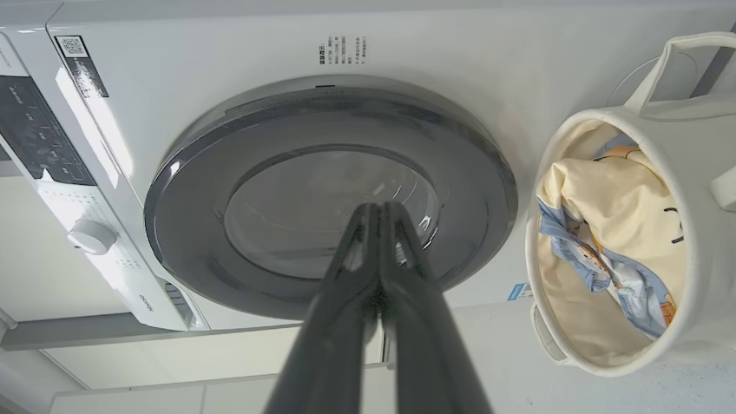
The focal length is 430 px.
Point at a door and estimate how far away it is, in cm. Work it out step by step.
Position in the image: (193, 189)
Edges: (146, 233), (504, 157)
Size in pixels = √((504 − 146)² + (233 − 157)²) = 366 px
True size ≈ 44.8 cm
Depth = focal length × true size / size in pixels = 430 × 44.8 / 366 = 52.6 cm
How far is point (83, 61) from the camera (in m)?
0.431
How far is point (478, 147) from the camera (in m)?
0.479
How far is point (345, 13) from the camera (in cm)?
41.0
